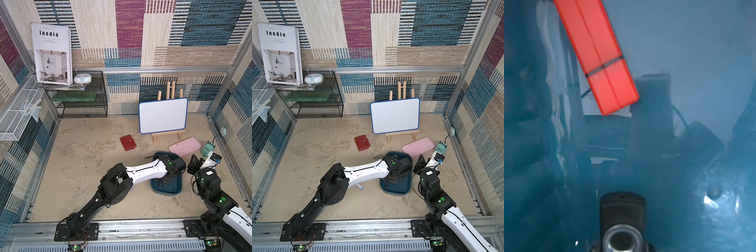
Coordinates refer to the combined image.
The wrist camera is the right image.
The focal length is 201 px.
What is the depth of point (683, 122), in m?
0.083
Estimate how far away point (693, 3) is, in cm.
7.3
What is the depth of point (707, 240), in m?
0.095
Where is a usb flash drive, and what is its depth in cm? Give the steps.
Pixel: (592, 37)
Edge pixels: (572, 44), (612, 28)
Size in pixels = sqrt((612 - 572)^2 + (44 - 28)^2) = 43 px
Physical size: about 1.6 cm
Distance from the camera = focal length * physical size / size in pixels = 201 * 1.6 / 43 = 7.5 cm
